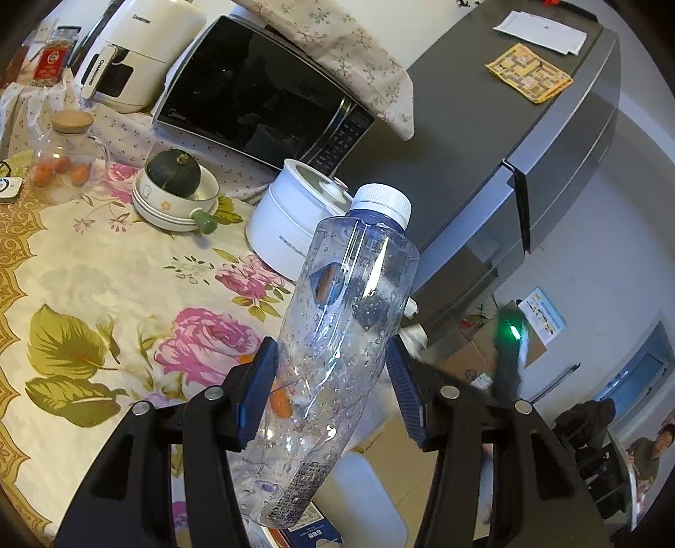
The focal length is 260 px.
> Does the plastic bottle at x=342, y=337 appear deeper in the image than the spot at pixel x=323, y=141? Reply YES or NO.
NO.
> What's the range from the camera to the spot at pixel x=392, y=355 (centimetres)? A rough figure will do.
11 cm.
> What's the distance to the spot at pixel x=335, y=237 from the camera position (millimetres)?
126 mm.
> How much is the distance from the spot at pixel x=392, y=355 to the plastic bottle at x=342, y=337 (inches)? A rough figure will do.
1 in.
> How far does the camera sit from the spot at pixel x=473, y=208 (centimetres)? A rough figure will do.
54 cm.
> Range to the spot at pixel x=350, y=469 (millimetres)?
365 mm.
